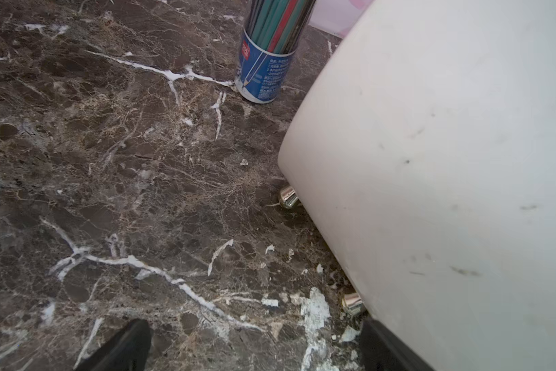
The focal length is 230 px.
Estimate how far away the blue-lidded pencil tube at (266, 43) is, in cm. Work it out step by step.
Physical span ≈ 6.0 cm
Opposite edges: (243, 35), (294, 54)
Span in the image = √((294 - 243)² + (54 - 35)²) = 54 px
Depth = focal length · physical span / span in the image = 230 · 6.0 / 54 = 25.6 cm
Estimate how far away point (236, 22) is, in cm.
36.0
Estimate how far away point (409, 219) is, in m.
0.12
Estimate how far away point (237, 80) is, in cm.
30.0
